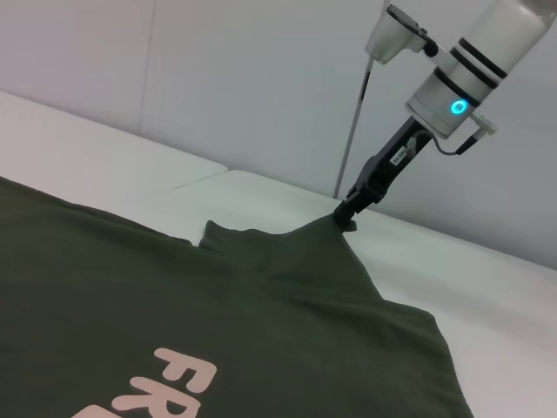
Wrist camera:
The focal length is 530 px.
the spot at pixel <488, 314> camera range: 56 cm
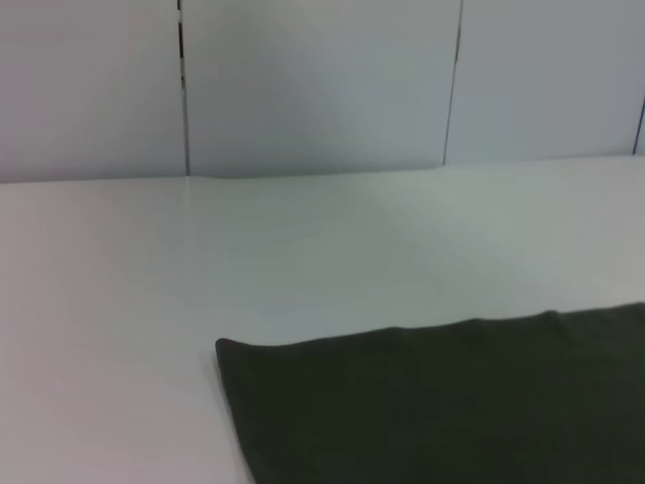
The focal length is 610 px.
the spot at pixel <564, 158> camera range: 101 cm
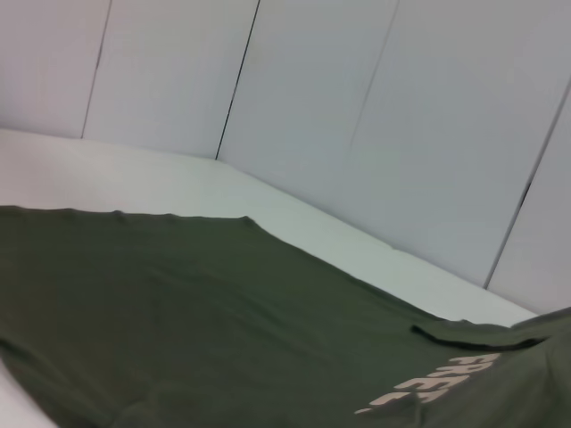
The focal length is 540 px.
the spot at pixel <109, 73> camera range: 113 cm
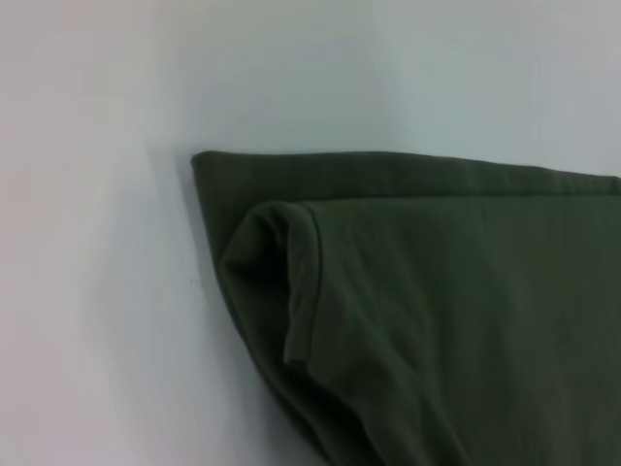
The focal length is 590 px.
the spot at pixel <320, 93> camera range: 26 cm
